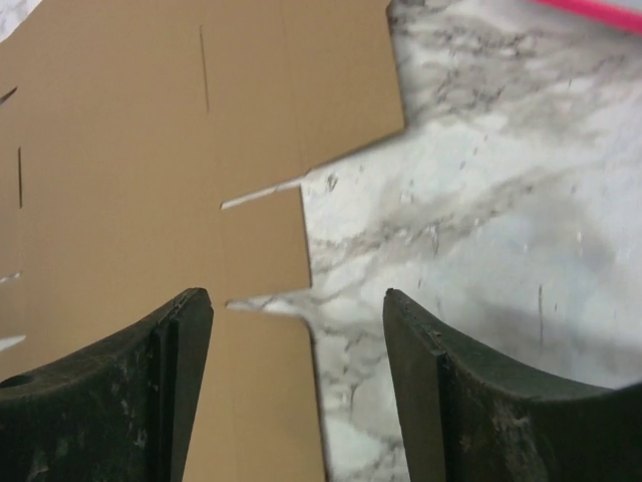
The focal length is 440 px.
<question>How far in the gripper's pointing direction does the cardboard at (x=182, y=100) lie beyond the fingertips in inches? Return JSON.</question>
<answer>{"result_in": 7.0}</answer>
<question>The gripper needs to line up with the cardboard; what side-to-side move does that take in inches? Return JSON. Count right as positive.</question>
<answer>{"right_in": -3.2}</answer>
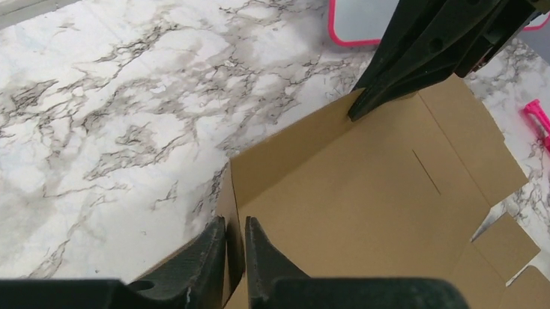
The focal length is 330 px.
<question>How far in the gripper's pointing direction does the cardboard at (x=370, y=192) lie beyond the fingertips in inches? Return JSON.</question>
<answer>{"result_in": 4.0}</answer>
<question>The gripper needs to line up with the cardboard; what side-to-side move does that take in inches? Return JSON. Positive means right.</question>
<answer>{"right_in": 4.6}</answer>
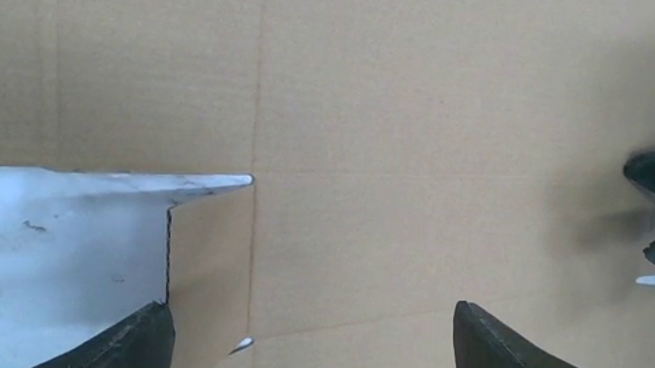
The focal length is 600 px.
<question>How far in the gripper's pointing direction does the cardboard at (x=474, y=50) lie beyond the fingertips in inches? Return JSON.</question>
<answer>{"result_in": 5.2}</answer>
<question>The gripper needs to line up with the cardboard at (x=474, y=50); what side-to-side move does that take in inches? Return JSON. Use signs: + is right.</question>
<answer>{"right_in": 2.5}</answer>
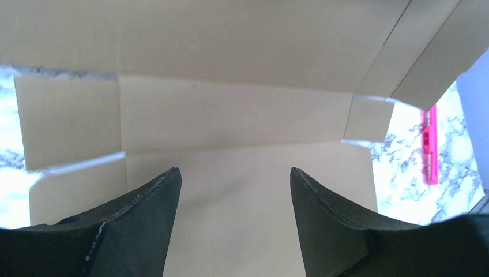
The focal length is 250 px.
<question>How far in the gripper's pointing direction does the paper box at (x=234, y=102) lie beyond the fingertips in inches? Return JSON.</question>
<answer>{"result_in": 3.3}</answer>
